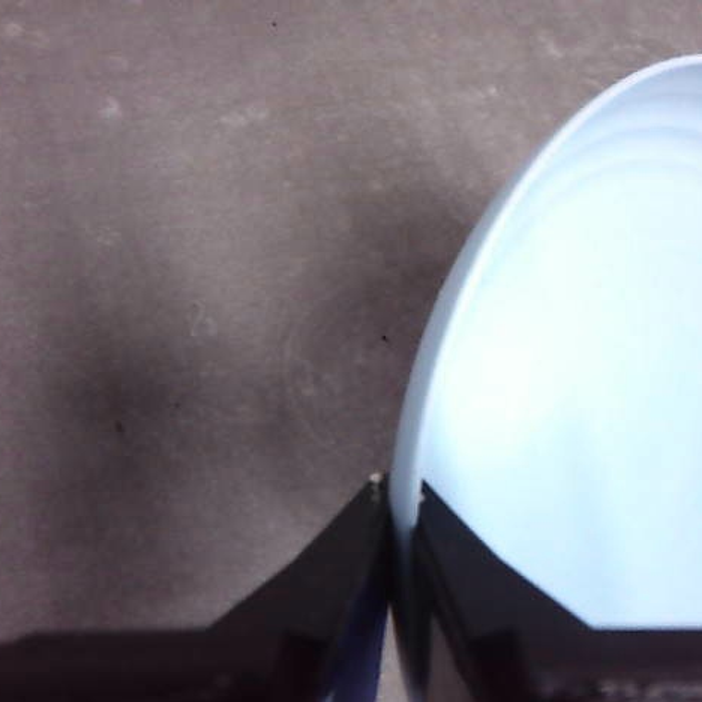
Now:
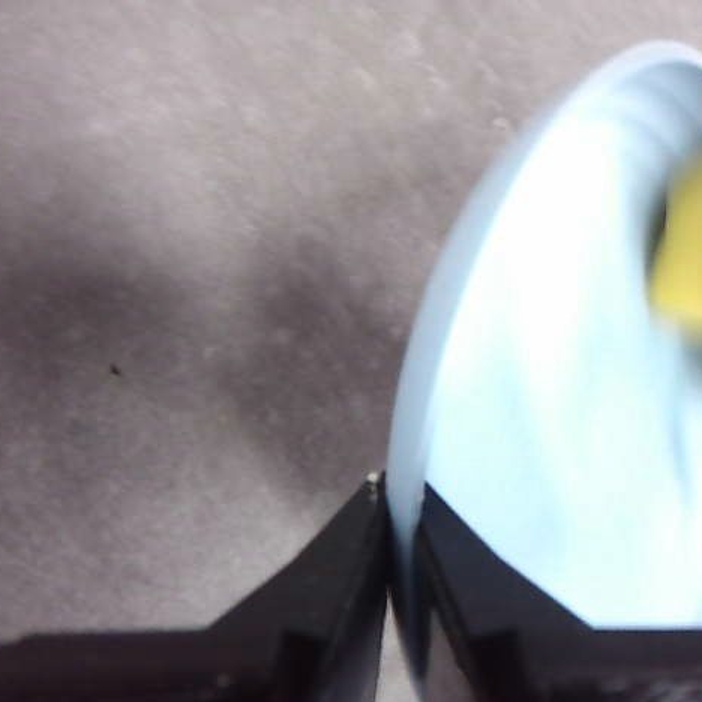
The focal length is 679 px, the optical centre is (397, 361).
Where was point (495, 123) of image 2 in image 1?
hidden
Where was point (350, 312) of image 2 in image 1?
hidden
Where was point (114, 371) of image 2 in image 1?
[384, 340]
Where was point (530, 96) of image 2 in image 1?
hidden
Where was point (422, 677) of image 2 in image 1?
on the gripper
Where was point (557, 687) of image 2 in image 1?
on the gripper
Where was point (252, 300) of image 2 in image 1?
hidden
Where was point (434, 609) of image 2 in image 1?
on the gripper
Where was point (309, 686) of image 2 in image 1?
on the gripper
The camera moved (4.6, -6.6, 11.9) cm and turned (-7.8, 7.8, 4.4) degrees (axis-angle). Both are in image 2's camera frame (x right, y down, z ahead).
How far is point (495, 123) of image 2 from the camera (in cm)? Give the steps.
Match in image 1: hidden, so can't triangulate
Estimated depth ≈ 37.1 cm
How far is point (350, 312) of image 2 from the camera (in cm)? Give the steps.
Match in image 1: hidden, so can't triangulate
Estimated depth ≈ 30.4 cm
